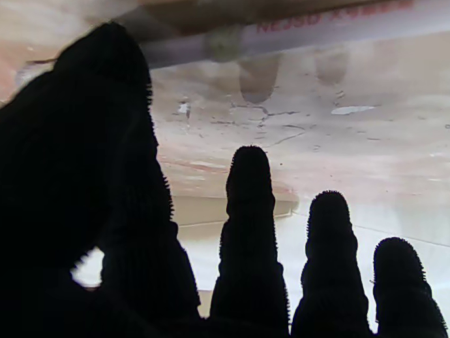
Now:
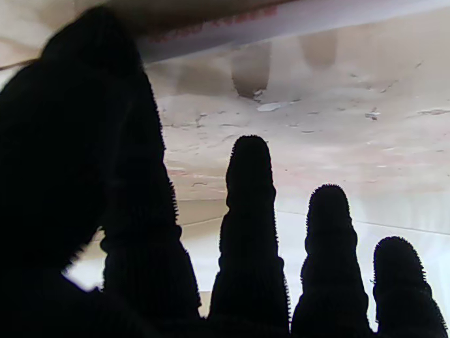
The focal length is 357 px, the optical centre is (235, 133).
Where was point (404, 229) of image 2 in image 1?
[440, 245]
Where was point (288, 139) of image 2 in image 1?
[348, 145]
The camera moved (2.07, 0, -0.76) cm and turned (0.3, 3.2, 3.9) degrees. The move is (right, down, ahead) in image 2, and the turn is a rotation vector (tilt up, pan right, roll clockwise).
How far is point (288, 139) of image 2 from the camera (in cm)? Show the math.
In image 1: (348, 145)
Lens distortion: small
With the camera's turn undone = (348, 145) rotated by (-0.3, -3.2, -3.9) degrees = (327, 140)
Disparity in x = 327 − 288 = 39 px
Pixels from centre = 327 − 235 = 92 px
Depth = (focal length × move right − pixels from centre × move ahead) / disparity = (357 × 2.07 − 92 × (-0.76)) / 39 = (738.99 − (-69.92)) / 39 = 808.91 / 39 = 20.7 cm
